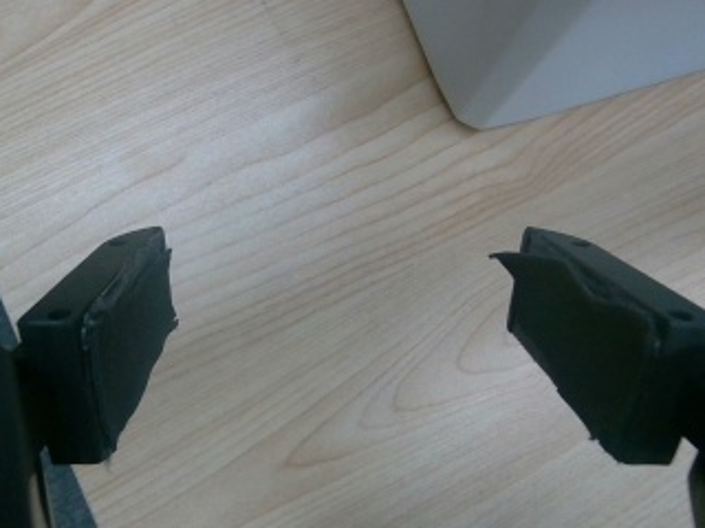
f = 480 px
which is deeper the point at (371, 148) or the point at (80, 390) Answer: The point at (371, 148)
If I'm looking through this camera, how far away is the point at (144, 210)? Answer: 19.1 cm
What is the Euclidean distance between the point at (399, 157) and the point at (80, 390)? Answer: 16.9 cm
